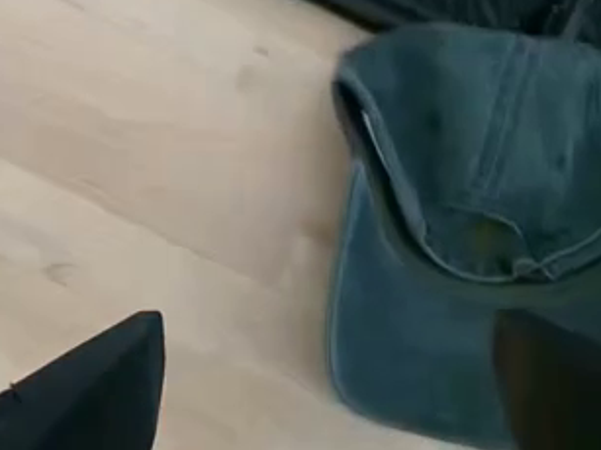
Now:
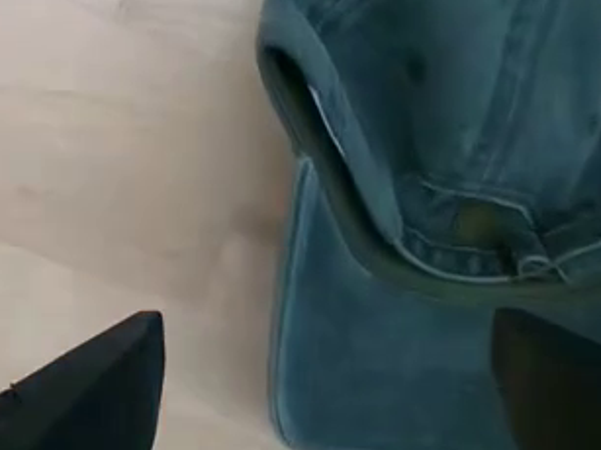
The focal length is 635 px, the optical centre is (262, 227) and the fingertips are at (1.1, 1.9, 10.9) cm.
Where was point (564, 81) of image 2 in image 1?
[536, 130]
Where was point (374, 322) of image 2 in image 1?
[405, 304]
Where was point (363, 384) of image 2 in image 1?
[396, 355]
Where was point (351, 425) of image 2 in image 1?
[389, 393]
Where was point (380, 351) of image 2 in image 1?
[409, 332]
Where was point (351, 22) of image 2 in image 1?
[391, 88]
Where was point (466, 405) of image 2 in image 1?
[476, 388]
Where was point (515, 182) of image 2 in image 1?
[505, 201]
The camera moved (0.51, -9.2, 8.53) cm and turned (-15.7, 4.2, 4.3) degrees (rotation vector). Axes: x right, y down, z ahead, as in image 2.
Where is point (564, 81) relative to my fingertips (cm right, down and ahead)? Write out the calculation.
In image 1: (536, 130)
Lens distortion: small
Corrected for the turn = (536, 130) rotated by (15.7, -4.2, -4.3) degrees = (488, -75)
Parallax in y = -75 - 81 = -156 px
Pixels from centre = -75 - 227 = -302 px
Depth = (focal length * move down - pixels from centre * move ahead) / parallax = (635 * (-9.2) - (-302) * 8.53) / (-156) = (-5842 - (-2576.06)) / (-156) = -3265.94 / (-156) = 20.9 cm
Right of the camera = (x - centre x) * depth / focal length = (564 - 262) * 20.9 / 635 = 9.9 cm
Down from the camera = (y - centre y) * depth / focal length = (81 - 227) * 20.9 / 635 = -4.8 cm
Offset = (right, down, depth) - fingertips = (9.9, -4.8, 20.9) - (1.1, 1.9, 10.9) = (8.8, -6.7, 10.0) cm
Between the fingers? no
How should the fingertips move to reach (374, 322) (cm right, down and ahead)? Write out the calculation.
In image 1: (405, 304)
Lens distortion: small
Corrected for the turn = (405, 304) rotated by (15.7, -4.2, -4.3) degrees = (356, 120)
Parallax in y = 120 - 322 = -202 px
Pixels from centre = 120 - 227 = -107 px
Depth = (focal length * move down - pixels from centre * move ahead) / parallax = (635 * (-9.2) - (-107) * 8.53) / (-202) = (-5842 - (-912.71)) / (-202) = -4929.29 / (-202) = 24.4 cm
Right of the camera = (x - centre x) * depth / focal length = (374 - 262) * 24.4 / 635 = 4.3 cm
Down from the camera = (y - centre y) * depth / focal length = (322 - 227) * 24.4 / 635 = 3.7 cm
Offset = (right, down, depth) - fingertips = (4.3, 3.7, 24.4) - (1.1, 1.9, 10.9) = (3.2, 1.8, 13.5) cm
Between the fingers? no
